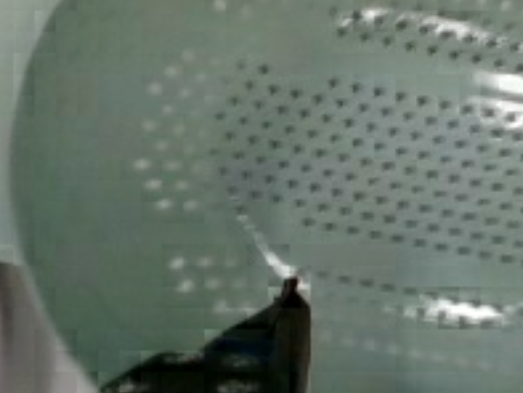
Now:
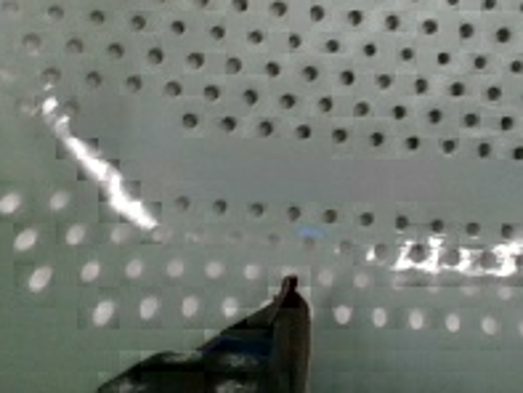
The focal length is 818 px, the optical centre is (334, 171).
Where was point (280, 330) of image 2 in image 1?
on the gripper
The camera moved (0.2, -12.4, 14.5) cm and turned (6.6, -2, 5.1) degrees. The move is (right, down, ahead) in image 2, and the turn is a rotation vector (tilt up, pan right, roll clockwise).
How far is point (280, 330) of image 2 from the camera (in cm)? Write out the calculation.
Same point in image 1: it moves with the camera, so can't triangulate
Depth by eye: about 13.6 cm
